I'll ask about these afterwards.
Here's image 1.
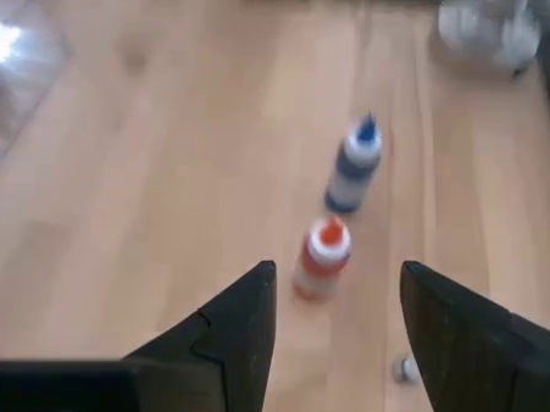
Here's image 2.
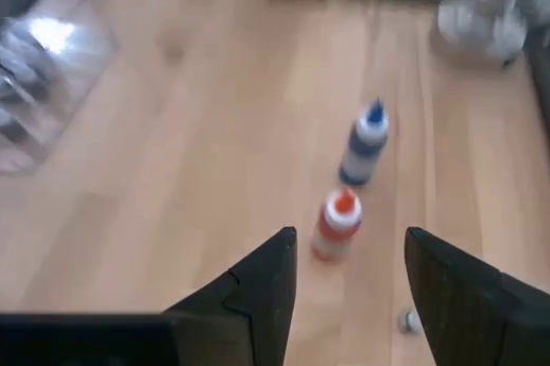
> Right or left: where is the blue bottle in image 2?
Right
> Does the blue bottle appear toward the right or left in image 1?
Right
